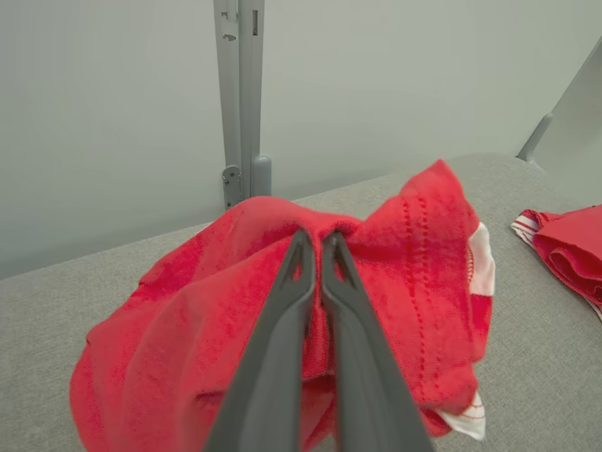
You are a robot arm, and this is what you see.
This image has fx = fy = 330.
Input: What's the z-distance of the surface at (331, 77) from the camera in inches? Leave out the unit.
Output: 23.7
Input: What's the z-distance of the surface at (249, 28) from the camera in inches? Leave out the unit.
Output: 19.0
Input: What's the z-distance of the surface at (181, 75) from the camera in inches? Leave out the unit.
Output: 18.9
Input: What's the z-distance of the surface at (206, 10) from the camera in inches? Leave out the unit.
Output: 17.2
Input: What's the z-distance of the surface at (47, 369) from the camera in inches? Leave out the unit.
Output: 9.3
